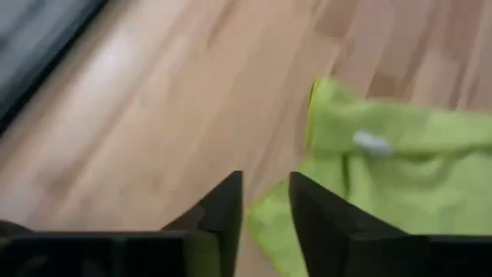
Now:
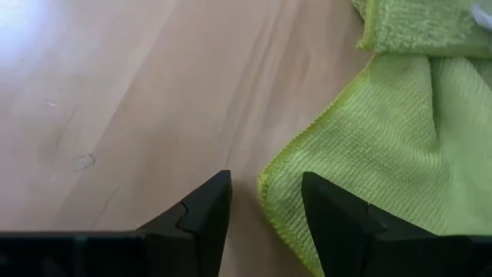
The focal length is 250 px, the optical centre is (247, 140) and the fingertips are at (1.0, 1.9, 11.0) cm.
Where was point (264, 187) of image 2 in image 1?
[248, 216]
